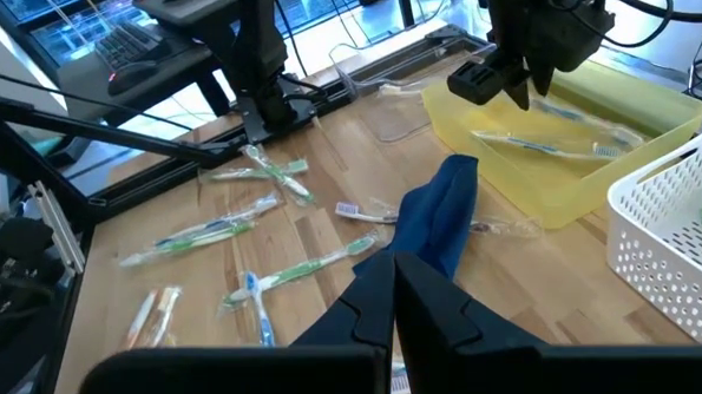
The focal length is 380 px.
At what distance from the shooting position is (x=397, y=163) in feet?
1.737

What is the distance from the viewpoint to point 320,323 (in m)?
0.065

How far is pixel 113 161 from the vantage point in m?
2.835

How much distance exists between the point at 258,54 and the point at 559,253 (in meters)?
0.475

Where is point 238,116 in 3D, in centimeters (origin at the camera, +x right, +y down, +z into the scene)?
(-22.4, -16.1, 77.0)

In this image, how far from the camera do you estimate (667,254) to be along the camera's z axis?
251mm

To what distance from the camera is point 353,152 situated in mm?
578

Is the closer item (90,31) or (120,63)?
(120,63)

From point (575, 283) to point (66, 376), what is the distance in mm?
548

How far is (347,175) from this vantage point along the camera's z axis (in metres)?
0.543

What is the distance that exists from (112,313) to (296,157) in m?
0.325

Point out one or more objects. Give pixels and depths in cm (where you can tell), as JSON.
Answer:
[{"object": "pouch", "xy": [440, 216], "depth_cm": 39.2}, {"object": "yellow bin", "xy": [566, 181]}]

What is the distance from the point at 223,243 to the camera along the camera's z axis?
518 mm

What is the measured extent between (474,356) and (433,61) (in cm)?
71.6

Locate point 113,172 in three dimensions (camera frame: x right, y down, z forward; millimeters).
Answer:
(-457, -47, 746)

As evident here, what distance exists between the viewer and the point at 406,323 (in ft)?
0.278

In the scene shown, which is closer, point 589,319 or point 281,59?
point 589,319
